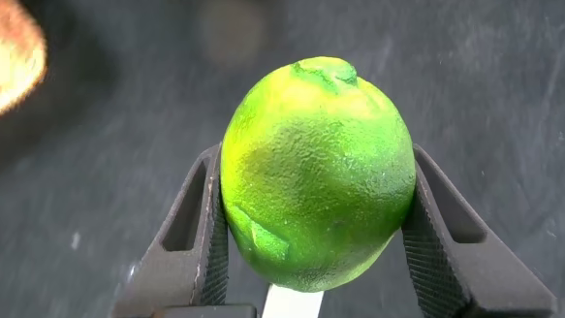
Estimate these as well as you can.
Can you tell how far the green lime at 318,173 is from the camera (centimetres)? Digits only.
7
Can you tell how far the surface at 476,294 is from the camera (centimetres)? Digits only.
6
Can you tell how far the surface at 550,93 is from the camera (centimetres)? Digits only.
31
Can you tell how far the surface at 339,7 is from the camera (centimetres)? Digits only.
23
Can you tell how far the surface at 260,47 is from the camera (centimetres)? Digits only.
21
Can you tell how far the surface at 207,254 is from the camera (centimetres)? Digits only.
7
